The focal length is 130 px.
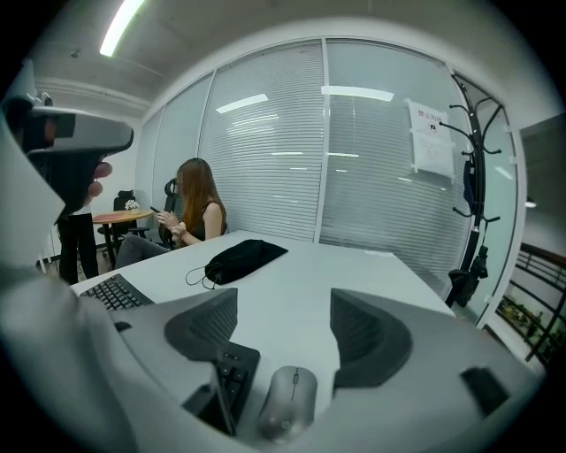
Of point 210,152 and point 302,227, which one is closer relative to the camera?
point 302,227

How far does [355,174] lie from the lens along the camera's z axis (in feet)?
2.15

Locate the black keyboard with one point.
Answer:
(233, 372)

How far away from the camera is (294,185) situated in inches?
30.29

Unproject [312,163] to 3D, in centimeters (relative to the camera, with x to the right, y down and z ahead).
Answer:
(17.3, -34.9, 71.5)

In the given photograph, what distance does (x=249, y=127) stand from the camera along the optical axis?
0.80 m

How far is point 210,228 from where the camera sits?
69.9 centimetres

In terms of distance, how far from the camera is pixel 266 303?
0.28m

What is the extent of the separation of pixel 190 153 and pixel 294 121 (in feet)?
3.31

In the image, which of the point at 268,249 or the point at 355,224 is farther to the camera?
the point at 355,224

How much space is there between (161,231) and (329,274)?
144.4 centimetres

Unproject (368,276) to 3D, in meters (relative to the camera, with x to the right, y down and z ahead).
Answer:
(0.304, 0.185, 0.407)

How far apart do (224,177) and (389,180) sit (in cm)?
108.3

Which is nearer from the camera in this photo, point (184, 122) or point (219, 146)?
point (219, 146)

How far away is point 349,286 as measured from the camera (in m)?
0.35

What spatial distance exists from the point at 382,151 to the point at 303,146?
448 millimetres

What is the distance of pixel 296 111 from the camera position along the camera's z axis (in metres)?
0.68

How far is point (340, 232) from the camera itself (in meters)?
0.73
